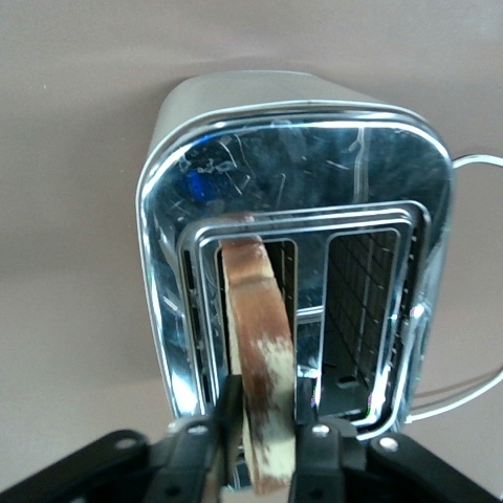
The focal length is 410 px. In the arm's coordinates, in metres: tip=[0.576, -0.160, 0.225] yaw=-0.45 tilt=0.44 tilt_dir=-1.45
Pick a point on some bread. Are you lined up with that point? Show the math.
Bread: pixel (260, 337)
Where the gripper would land: (272, 400)
Error right in the picture ≈ -0.002 m
Error up in the picture ≈ 0.032 m
Picture right, in the arm's axes = (cos(yaw), sin(yaw)) = (cos(-0.45), sin(-0.45)) = (0.900, -0.435)
Picture up, in the arm's axes = (-sin(yaw), cos(yaw)) = (0.435, 0.900)
Move = error right × picture right + error up × picture up = -0.002 × (0.900, -0.435) + 0.032 × (0.435, 0.900) = (0.012, 0.030) m
Target = tip + move = (0.576, -0.160) + (0.012, 0.030) = (0.588, -0.130) m
Distance to move = √(0.012² + 0.030²) = 0.032 m
Lined up (within 0.02 m)? 0.032 ≥ 0.02, so no
